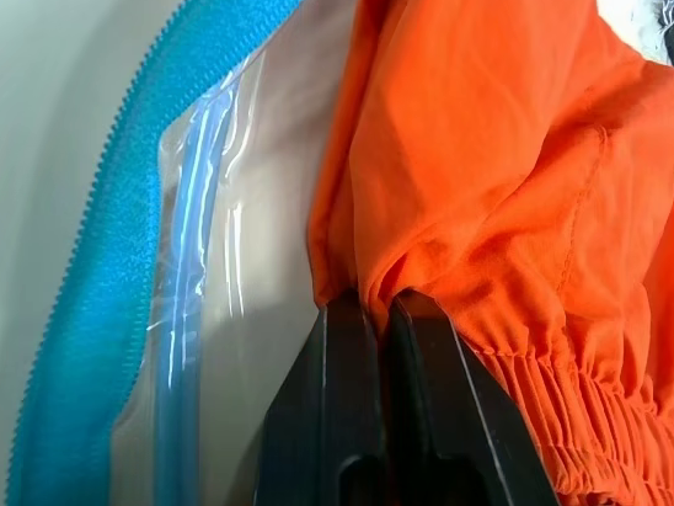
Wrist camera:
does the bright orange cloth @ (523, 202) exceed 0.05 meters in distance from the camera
Yep.
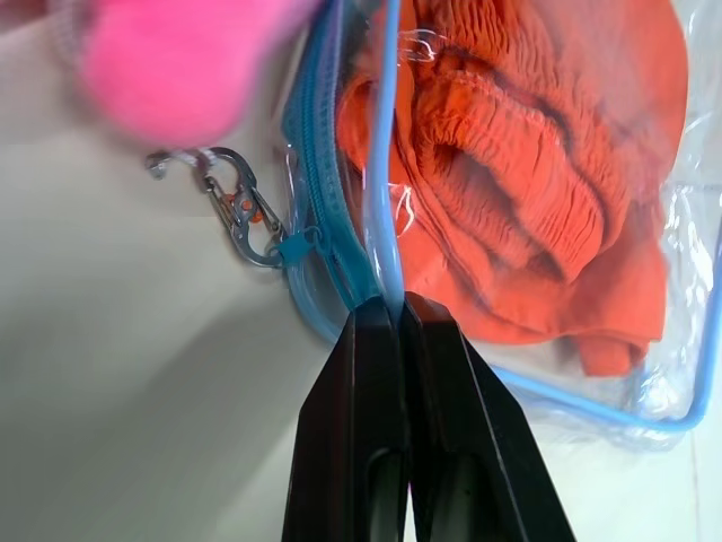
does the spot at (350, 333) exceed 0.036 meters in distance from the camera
Yep.
